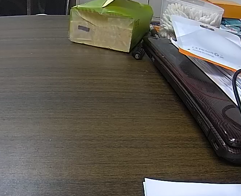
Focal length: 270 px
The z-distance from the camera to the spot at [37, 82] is 10.8 inches.
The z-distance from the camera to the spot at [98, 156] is 7.5 inches.
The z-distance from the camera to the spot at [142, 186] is 6.7 inches.
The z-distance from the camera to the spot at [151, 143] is 8.4 inches.
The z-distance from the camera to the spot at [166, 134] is 8.9 inches.
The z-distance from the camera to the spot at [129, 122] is 9.2 inches.
